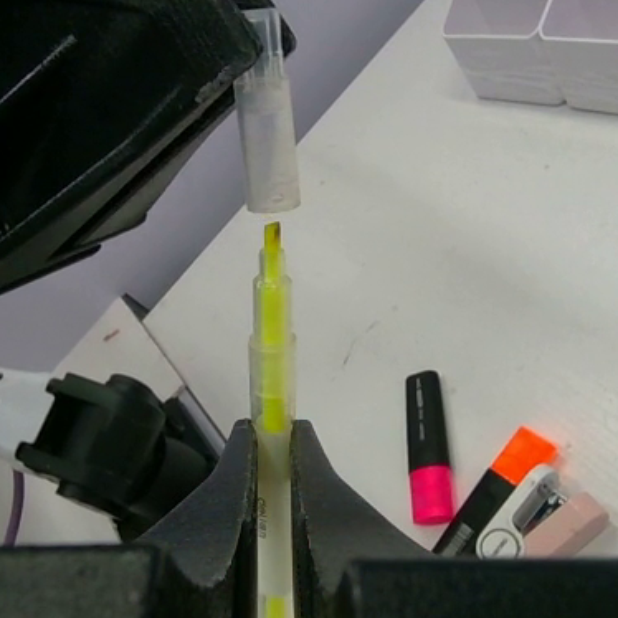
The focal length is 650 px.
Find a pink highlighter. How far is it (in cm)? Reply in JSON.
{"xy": [428, 470], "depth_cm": 40.3}
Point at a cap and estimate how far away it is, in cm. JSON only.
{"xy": [271, 147], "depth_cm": 12.3}
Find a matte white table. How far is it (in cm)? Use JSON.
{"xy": [602, 304], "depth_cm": 40.6}
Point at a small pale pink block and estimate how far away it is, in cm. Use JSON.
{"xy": [552, 519], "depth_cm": 33.8}
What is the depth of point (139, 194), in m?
0.149
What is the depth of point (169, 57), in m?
0.116
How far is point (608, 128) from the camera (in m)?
0.468
